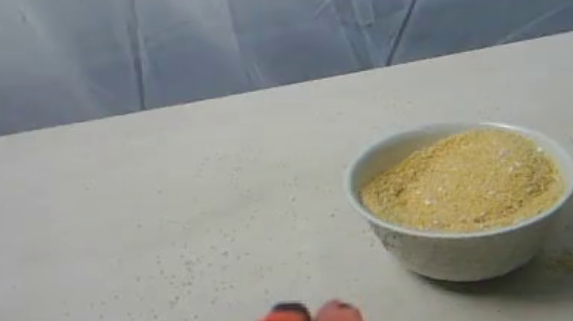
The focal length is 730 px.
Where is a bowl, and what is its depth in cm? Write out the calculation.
Position in the image: (434, 253)
Edge pixels: (351, 202), (564, 202)
Size in the image = 564 − 351 = 213 px
Actual size ≈ 11.2 cm
Depth = focal length × actual size ÷ size in the image = 730 × 11.2 ÷ 213 = 38.4 cm
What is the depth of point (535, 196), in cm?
38.5
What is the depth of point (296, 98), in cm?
66.0
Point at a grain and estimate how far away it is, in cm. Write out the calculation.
Position in the image: (477, 179)
Edge pixels: (364, 203), (556, 164)
Size in the image = √((556 − 364)² + (203 − 164)²) = 196 px
Actual size ≈ 10.7 cm
Depth = focal length × actual size ÷ size in the image = 730 × 10.7 ÷ 196 = 39.9 cm
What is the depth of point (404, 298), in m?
0.40
